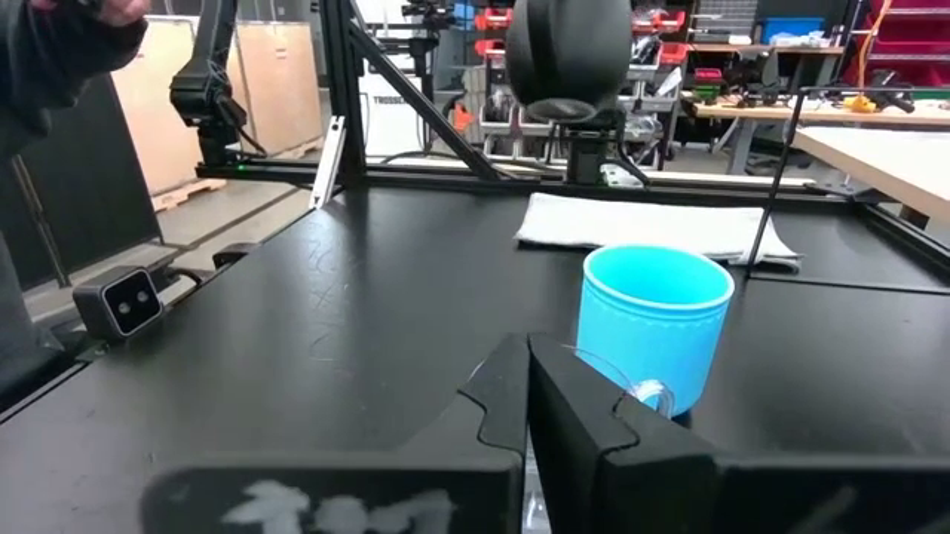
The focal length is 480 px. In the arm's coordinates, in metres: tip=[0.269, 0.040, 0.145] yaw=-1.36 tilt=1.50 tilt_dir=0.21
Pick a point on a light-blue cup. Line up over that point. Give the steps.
Light-blue cup: at (658, 289)
Spot straight below the gripper: below the picture
Offset right in the picture ≈ 0.114 m
Offset up in the picture ≈ 0.200 m
Picture right, in the arm's axes = (cos(yaw), sin(yaw)) = (cos(-1.36), sin(-1.36)) = (0.209, -0.978)
Picture up, in the arm's axes = (-sin(yaw), cos(yaw)) = (0.978, 0.209)
Move = offset right × picture right + offset up × picture up = 0.114 × (0.209, -0.978) + 0.200 × (0.978, 0.209) = (0.219, -0.070) m
Target = tip + move = (0.269, 0.040) + (0.219, -0.070) = (0.488, -0.030) m
Distance to move = √(0.219² + (-0.070)²) = 0.230 m
Lined up already (within 0.02 m)? 0.230 ≥ 0.02, so no
